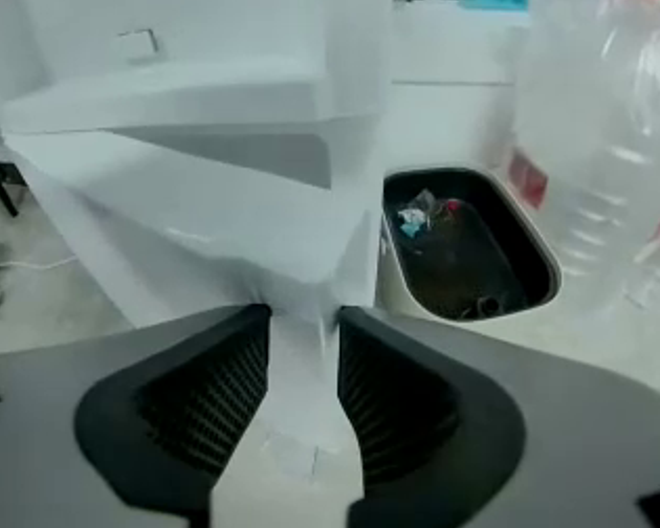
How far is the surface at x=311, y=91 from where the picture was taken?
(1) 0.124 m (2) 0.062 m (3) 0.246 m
1
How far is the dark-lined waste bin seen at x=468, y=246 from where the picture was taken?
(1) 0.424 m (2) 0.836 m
1
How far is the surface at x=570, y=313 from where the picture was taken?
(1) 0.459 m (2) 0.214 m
1
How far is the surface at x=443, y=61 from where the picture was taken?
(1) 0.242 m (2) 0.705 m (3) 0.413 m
3
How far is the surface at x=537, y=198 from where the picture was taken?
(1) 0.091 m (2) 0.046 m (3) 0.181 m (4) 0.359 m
4
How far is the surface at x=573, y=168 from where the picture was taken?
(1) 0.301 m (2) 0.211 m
1
